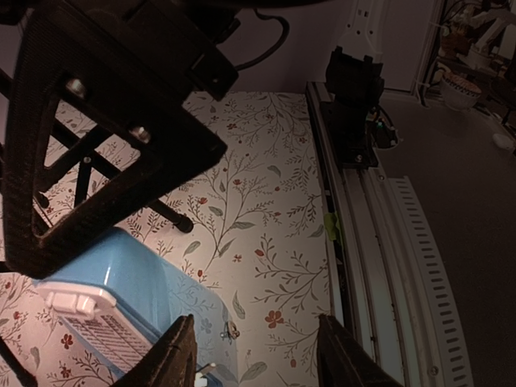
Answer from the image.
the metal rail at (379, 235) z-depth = 318 mm.
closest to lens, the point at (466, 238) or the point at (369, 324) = The point at (369, 324).
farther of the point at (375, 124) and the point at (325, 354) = The point at (375, 124).
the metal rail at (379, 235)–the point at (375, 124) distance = 258 mm.
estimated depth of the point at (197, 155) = 76 mm.
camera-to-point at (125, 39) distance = 51 mm.
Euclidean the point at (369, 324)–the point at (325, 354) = 207 mm.
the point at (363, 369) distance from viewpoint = 58 mm.
